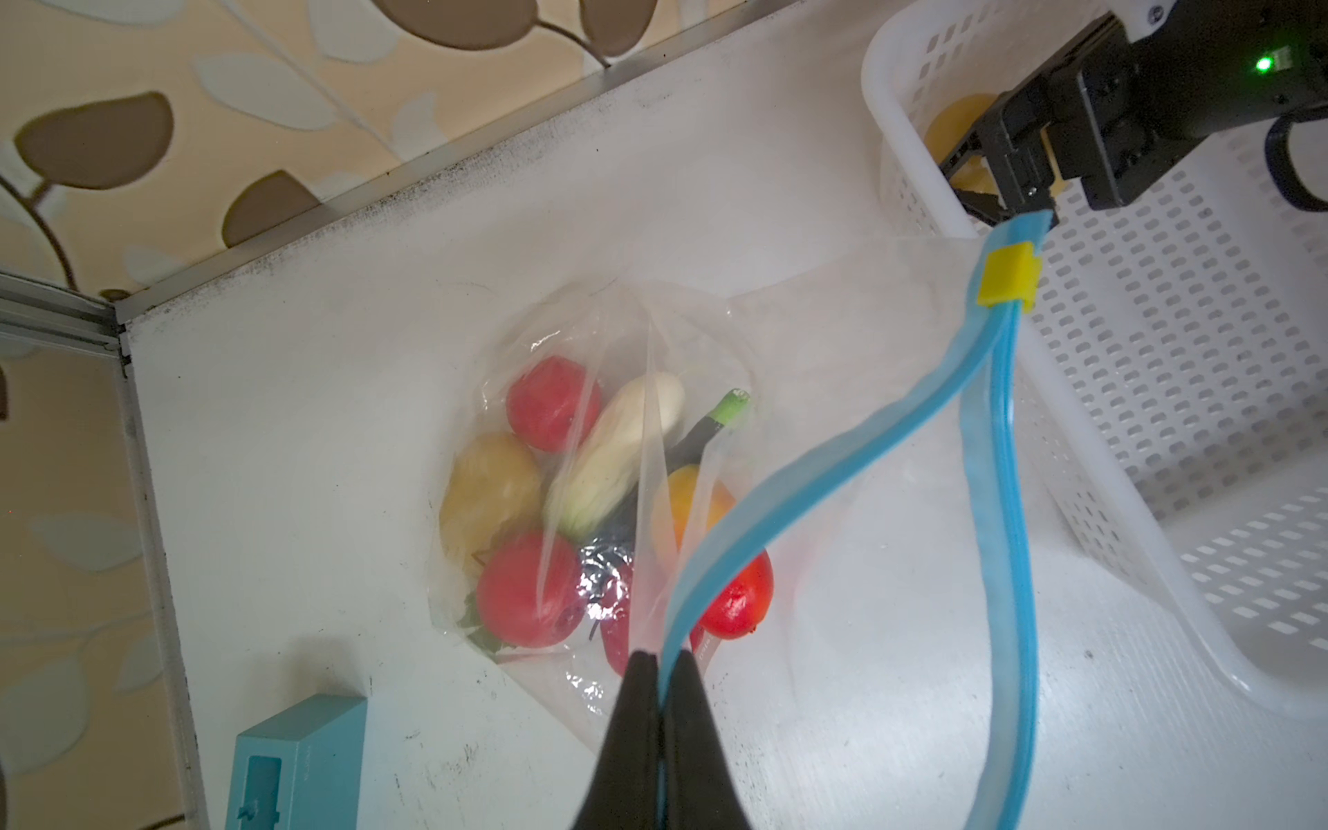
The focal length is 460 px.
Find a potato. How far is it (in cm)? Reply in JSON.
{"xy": [488, 495], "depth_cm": 28.9}
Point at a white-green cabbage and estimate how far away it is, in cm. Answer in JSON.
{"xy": [611, 454], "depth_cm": 27.8}
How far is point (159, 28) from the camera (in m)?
0.271
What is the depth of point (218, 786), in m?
0.341
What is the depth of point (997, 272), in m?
0.109
